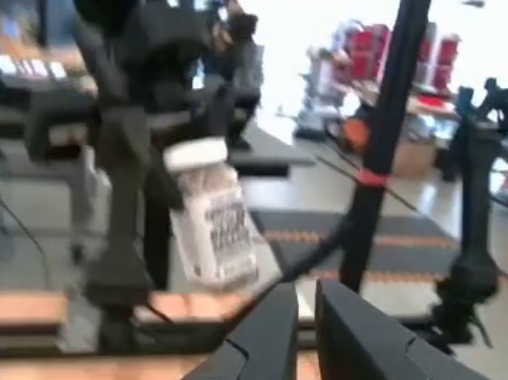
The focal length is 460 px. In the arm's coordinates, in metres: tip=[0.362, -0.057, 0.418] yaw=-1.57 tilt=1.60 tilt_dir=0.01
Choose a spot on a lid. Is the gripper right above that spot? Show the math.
Lid: at (187, 155)
Spot straight below the gripper: below the picture
Gap right in the picture ≈ -0.063 m
Gap up in the picture ≈ 0.225 m
Picture right, in the arm's axes = (cos(yaw), sin(yaw)) = (cos(-1.57), sin(-1.57)) = (0.001, -1.000)
Picture up, in the arm's axes = (-sin(yaw), cos(yaw)) = (1.000, 0.001)
Move = gap right * picture right + gap up * picture up = -0.063 * (0.001, -1.000) + 0.225 * (1.000, 0.001) = (0.225, 0.063) m
Target = tip + move = (0.362, -0.057) + (0.225, 0.063) = (0.587, 0.006) m
Distance to move = sqrt(0.225^2 + 0.063^2) = 0.234 m
Lined up (within 0.02 m)? 0.234 >= 0.02, so no
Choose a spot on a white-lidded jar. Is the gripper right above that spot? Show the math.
White-lidded jar: at (211, 231)
Spot straight below the gripper: below the picture
Gap right in the picture ≈ -0.039 m
Gap up in the picture ≈ 0.207 m
Picture right, in the arm's axes = (cos(yaw), sin(yaw)) = (cos(-1.57), sin(-1.57)) = (0.001, -1.000)
Picture up, in the arm's axes = (-sin(yaw), cos(yaw)) = (1.000, 0.001)
Move = gap right * picture right + gap up * picture up = -0.039 * (0.001, -1.000) + 0.207 * (1.000, 0.001) = (0.207, 0.039) m
Target = tip + move = (0.362, -0.057) + (0.207, 0.039) = (0.569, -0.018) m
Distance to move = sqrt(0.207^2 + 0.039^2) = 0.211 m
Lined up (within 0.02 m)? 0.211 >= 0.02, so no
